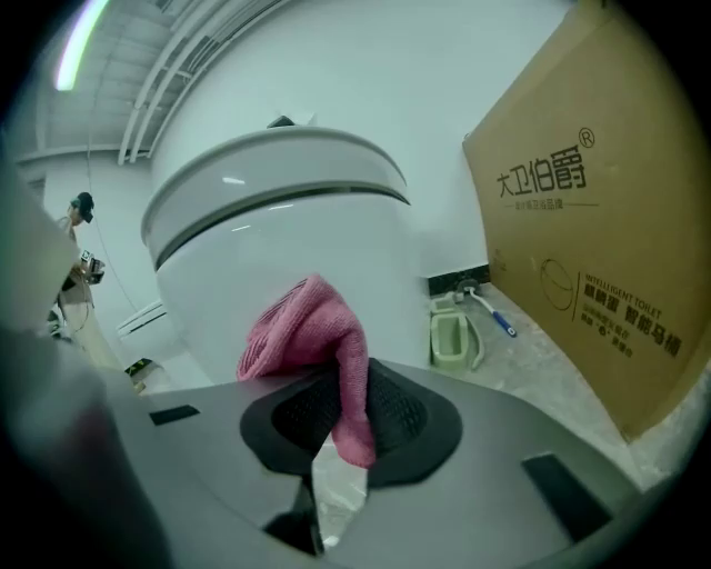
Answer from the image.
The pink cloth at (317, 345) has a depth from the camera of 9.2 cm.
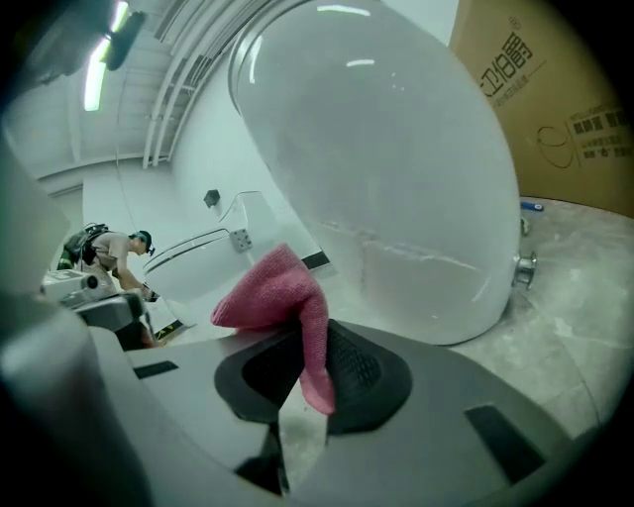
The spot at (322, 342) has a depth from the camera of 9.2 cm.
